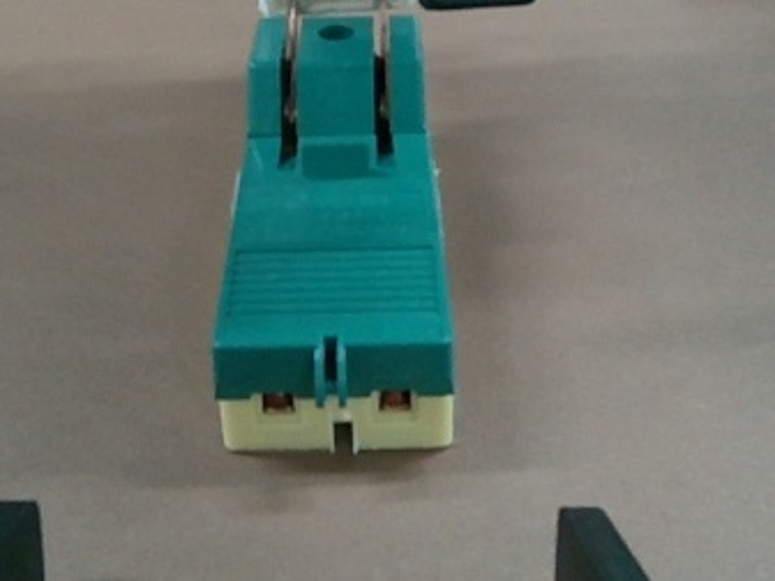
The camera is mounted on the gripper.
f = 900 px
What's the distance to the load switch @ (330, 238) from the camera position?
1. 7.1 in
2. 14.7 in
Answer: 1
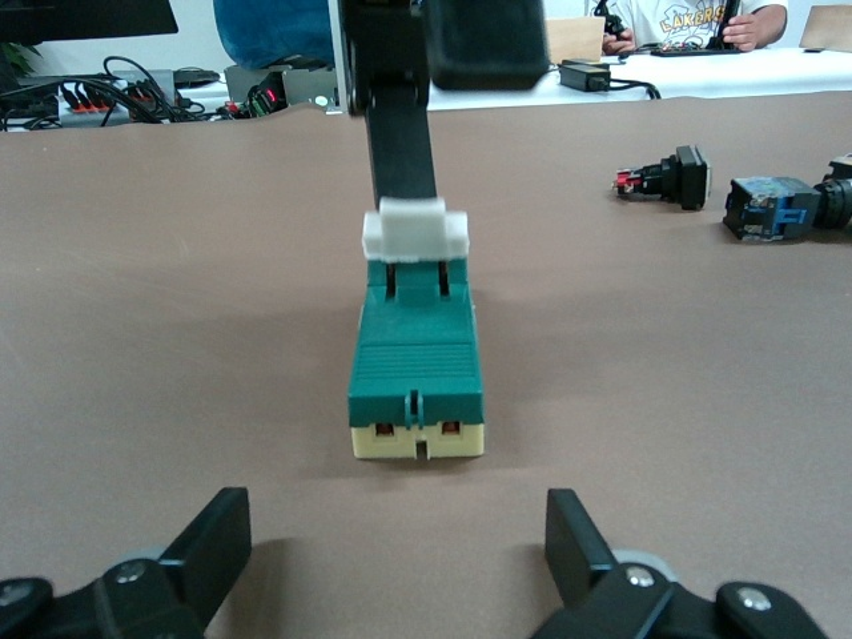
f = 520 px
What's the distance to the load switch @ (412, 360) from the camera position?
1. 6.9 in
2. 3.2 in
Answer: 1
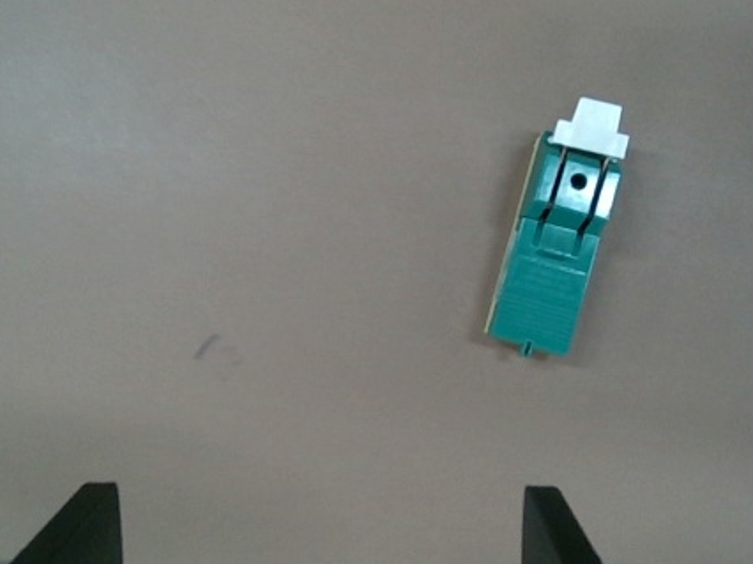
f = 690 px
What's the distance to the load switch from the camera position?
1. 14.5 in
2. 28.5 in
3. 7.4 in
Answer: 1
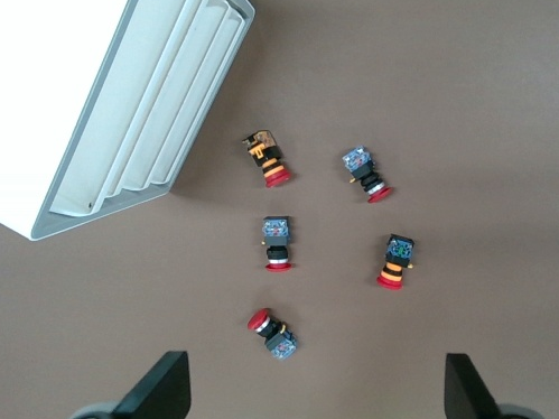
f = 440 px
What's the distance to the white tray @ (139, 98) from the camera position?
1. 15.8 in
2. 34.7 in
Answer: 1
